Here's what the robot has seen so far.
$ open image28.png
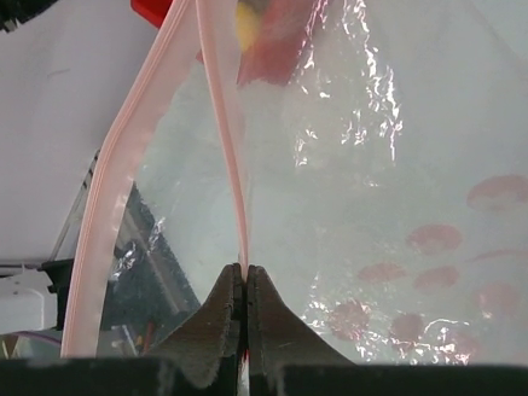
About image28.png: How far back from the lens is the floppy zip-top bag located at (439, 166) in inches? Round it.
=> 16
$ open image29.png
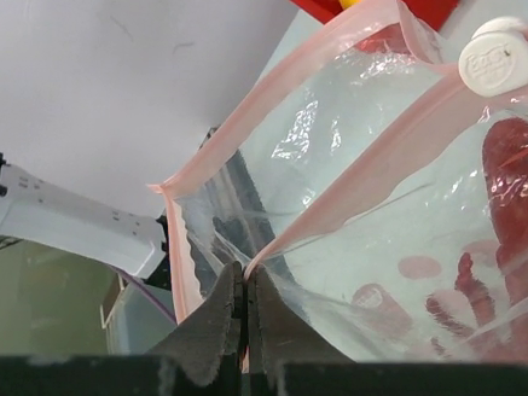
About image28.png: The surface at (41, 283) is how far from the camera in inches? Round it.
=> 22
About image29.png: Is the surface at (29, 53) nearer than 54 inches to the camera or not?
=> yes
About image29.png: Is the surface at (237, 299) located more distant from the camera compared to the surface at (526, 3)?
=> no
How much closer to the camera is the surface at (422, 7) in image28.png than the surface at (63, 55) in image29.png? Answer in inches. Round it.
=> 10
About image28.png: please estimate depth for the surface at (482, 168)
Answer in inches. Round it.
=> 15
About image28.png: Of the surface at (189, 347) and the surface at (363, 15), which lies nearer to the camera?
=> surface at (189, 347)
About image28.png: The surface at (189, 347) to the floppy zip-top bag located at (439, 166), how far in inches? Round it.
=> 15
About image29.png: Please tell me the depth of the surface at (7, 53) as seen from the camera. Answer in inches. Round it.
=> 26
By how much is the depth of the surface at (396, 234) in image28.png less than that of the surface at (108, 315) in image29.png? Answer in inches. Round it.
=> 27
